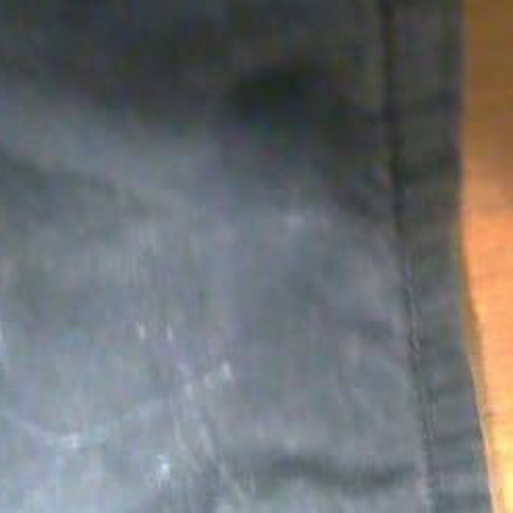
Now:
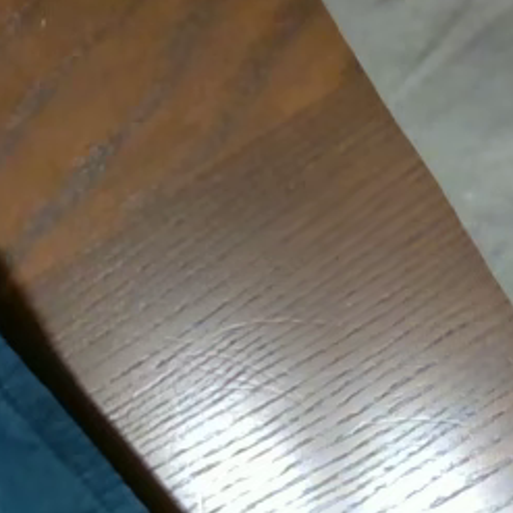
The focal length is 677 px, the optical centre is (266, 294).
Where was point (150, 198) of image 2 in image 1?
out of view
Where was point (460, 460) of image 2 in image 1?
out of view
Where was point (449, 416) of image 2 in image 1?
out of view
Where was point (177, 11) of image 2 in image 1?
out of view
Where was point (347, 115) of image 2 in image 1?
out of view
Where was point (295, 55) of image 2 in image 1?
out of view
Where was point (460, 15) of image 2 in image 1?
out of view
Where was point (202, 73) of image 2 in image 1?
out of view
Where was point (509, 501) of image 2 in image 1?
out of view
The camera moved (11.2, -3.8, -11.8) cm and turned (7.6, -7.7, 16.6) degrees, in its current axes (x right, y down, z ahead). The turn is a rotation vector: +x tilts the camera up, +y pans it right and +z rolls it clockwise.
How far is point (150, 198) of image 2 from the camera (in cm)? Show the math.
Match in image 1: out of view, so can't triangulate
Estimated depth: about 20.9 cm
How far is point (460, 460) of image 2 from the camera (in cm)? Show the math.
Match in image 1: out of view, so can't triangulate
Estimated depth: about 23.5 cm
